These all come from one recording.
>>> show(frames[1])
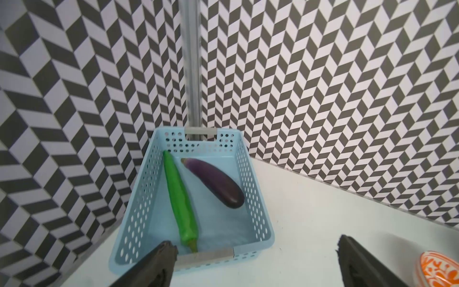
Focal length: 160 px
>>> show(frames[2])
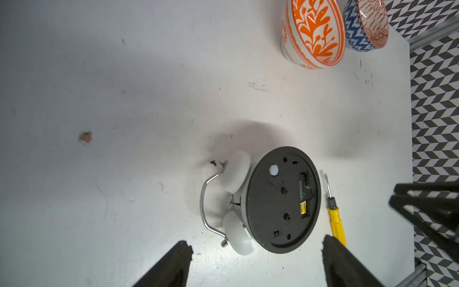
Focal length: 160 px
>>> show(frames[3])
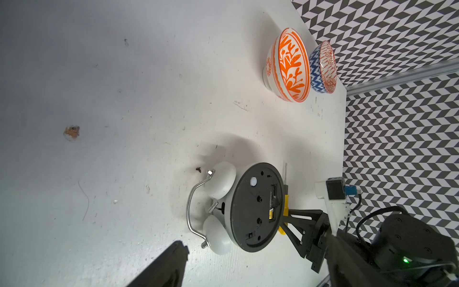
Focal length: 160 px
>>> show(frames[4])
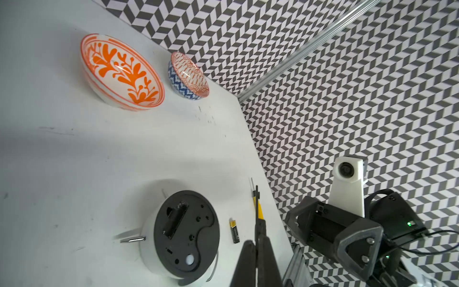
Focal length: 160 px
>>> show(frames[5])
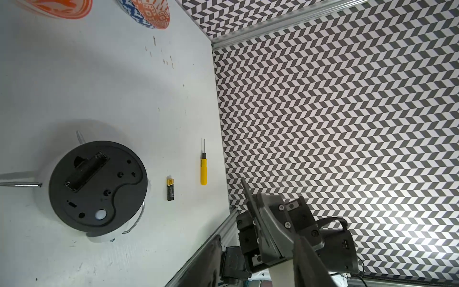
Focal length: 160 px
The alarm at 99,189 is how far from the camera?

228 mm

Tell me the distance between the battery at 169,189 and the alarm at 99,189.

192 mm

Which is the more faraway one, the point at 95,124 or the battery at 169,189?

the battery at 169,189

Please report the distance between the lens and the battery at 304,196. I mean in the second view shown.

208 mm

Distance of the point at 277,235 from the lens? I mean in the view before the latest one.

617 mm

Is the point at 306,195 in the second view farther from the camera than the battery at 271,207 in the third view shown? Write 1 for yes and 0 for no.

0

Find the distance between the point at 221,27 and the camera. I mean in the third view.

258 mm

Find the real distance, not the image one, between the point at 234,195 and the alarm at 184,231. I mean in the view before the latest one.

246 mm

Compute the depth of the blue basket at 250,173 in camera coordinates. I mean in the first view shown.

345 mm

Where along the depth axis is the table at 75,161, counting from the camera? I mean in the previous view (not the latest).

210 mm

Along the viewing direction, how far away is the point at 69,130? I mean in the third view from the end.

141 mm

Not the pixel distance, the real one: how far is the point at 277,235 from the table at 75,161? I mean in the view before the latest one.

612 mm

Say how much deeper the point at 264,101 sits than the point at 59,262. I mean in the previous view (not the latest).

628 mm

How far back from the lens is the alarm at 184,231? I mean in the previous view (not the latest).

249 mm

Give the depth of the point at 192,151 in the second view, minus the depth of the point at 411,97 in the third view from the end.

-428 mm

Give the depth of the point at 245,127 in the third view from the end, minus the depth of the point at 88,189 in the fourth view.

85 mm

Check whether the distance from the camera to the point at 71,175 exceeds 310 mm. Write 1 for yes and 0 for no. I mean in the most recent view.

0

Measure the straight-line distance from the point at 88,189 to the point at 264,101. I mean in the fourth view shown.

726 mm

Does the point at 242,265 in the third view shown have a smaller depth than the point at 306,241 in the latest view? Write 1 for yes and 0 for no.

0

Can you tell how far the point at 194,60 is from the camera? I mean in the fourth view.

574 mm

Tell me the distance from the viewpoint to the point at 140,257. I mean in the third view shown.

178 mm

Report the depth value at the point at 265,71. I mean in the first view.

367 mm

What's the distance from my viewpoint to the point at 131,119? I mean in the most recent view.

335 mm

